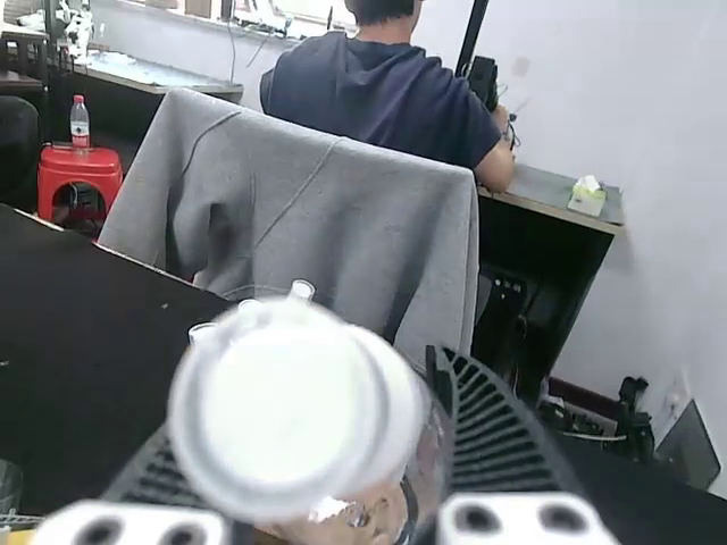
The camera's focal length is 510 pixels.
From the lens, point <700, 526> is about 43 cm away.
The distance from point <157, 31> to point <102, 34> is 28 cm.
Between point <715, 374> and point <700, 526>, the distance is 93 cm.
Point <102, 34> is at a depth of 244 cm.
